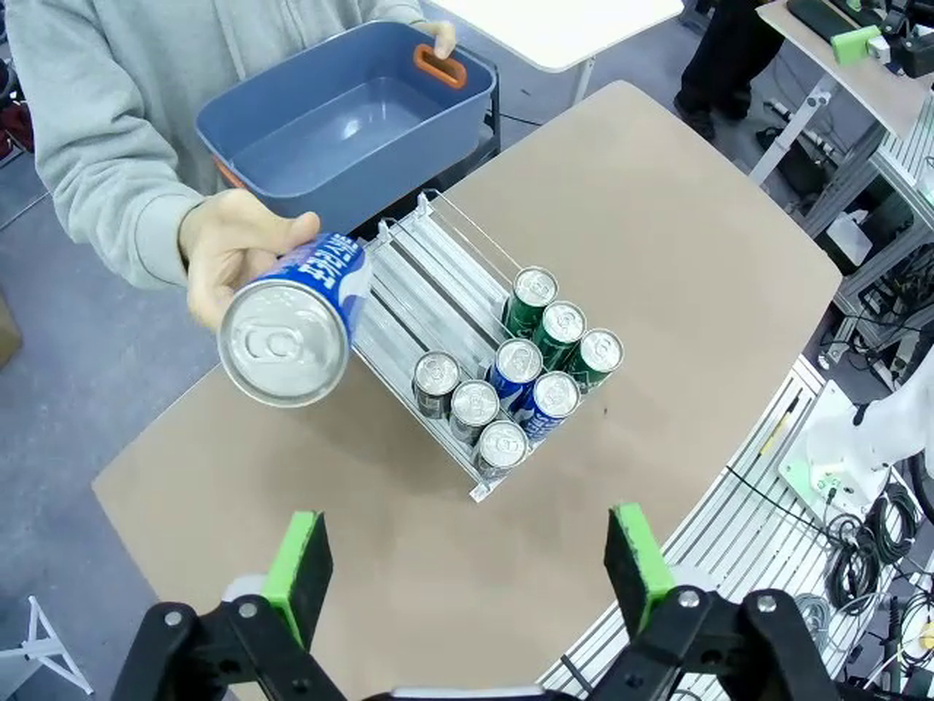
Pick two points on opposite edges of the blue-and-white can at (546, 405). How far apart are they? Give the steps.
True size ≈ 4.6 cm
Opposite edges: (531, 390), (562, 421)
Size in pixels = √((562 - 531)² + (421 - 390)²) = 44 px
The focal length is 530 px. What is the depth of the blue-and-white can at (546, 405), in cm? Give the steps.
Depth = focal length × true size / size in pixels = 530 × 4.6 / 44 = 55.4 cm
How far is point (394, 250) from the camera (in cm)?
75.5
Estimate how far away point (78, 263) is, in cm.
166.5
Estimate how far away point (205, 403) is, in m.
0.662
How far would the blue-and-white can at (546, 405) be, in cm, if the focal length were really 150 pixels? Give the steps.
Depth = focal length × true size / size in pixels = 150 × 4.6 / 44 = 15.7 cm
